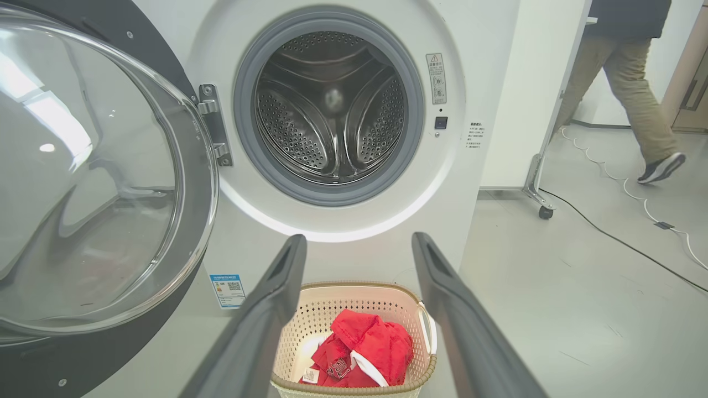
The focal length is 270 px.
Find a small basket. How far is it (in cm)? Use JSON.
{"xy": [387, 300], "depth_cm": 54.4}
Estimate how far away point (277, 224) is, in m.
0.518
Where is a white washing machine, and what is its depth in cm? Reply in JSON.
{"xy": [357, 82], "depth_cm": 48.1}
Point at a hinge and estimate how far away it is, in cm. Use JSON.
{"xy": [210, 108], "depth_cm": 41.2}
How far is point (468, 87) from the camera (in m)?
0.424
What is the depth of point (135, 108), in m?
0.274
